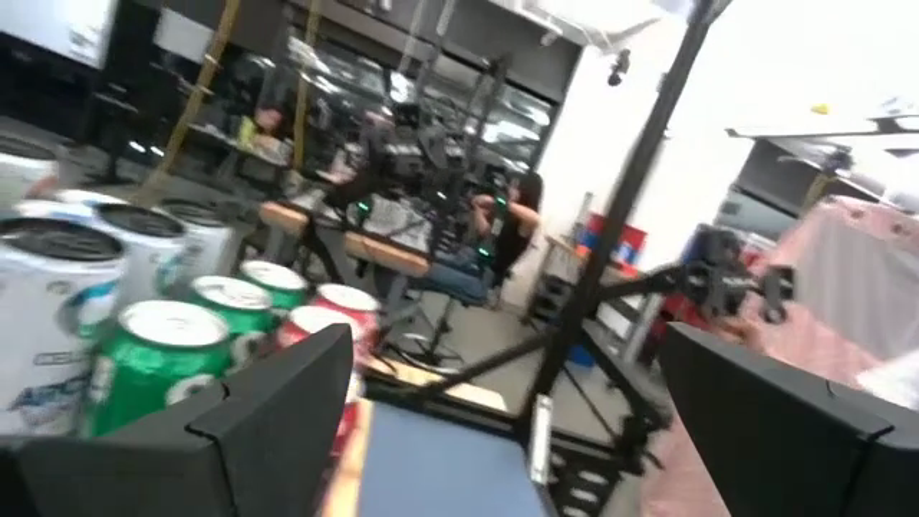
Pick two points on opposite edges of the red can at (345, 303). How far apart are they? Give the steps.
Actual span ≈ 6.5 cm
Edges: (328, 285), (376, 336)
Span in pixels = √((376 - 328)² + (336 - 285)²) = 70 px
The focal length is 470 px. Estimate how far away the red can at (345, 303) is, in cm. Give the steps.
Distance = focal length × actual span / span in pixels = 470 × 6.5 / 70 = 43.6 cm
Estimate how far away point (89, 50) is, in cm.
374.3
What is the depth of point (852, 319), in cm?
209.3
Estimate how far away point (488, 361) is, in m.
0.88
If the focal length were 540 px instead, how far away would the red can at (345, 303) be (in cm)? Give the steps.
Distance = focal length × actual span / span in pixels = 540 × 6.5 / 70 = 50.1 cm
